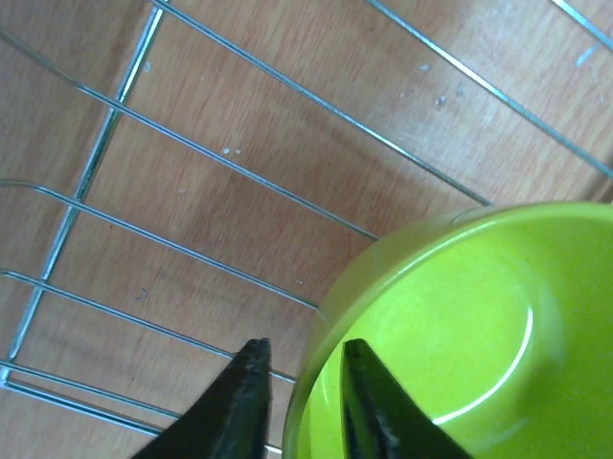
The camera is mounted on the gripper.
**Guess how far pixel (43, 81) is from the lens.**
124 mm

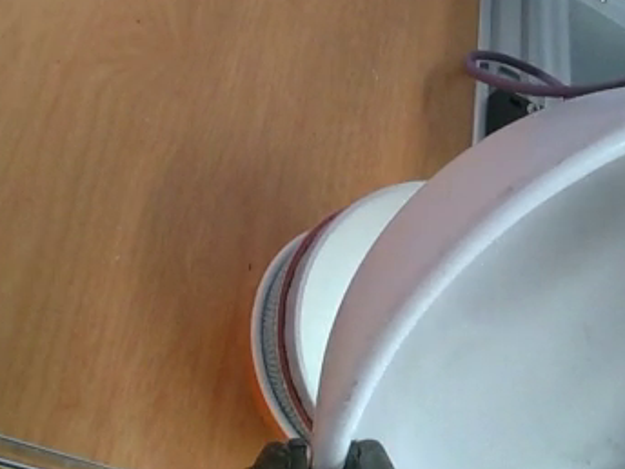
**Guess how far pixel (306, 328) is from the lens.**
257 mm

